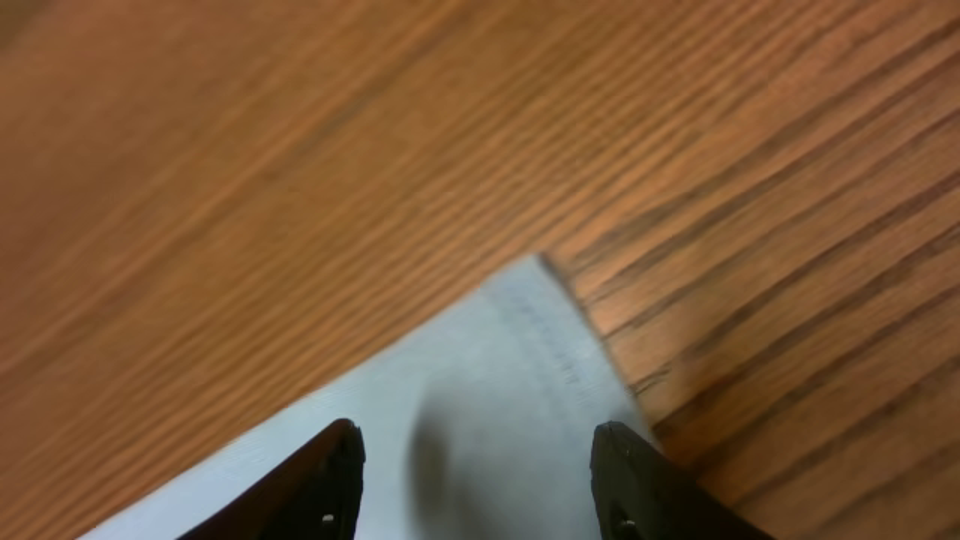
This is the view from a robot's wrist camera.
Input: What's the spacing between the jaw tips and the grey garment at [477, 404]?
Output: About 22mm
